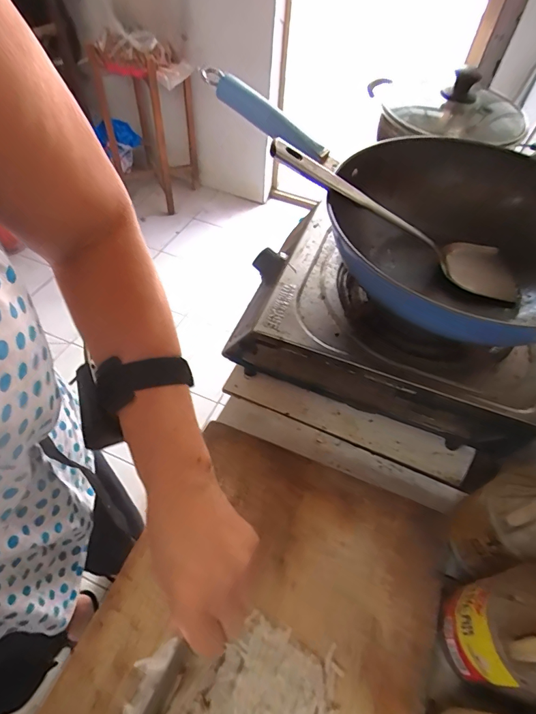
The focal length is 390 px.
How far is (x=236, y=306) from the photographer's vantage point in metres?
2.398

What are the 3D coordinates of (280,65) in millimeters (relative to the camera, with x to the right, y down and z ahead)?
(63, -1444, 1954)

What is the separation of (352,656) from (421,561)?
0.109 metres

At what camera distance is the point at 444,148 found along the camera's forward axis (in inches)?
19.18

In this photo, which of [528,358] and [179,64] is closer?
[528,358]

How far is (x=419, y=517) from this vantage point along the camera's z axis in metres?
0.413

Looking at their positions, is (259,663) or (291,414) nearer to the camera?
(259,663)

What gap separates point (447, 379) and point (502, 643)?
23.7cm

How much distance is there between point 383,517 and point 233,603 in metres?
0.192

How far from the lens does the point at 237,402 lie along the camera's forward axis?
1.719 feet

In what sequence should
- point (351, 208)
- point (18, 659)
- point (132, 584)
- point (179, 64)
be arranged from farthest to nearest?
point (179, 64) > point (18, 659) > point (351, 208) > point (132, 584)

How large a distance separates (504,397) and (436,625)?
9.23 inches

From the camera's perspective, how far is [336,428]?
1.661 ft

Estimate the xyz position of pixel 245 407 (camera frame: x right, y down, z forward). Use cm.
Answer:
(-3.0, 6.7, 52.0)

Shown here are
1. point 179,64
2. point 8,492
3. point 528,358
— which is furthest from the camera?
point 179,64

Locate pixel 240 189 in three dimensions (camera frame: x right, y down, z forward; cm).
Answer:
(-15.9, -96.1, 226.4)

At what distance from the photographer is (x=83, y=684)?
1.029 ft

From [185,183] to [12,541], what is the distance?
7.722 feet

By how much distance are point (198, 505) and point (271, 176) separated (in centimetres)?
224.0

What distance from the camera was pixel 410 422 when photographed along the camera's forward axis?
482 millimetres

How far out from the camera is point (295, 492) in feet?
1.356

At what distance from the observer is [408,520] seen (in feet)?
1.344
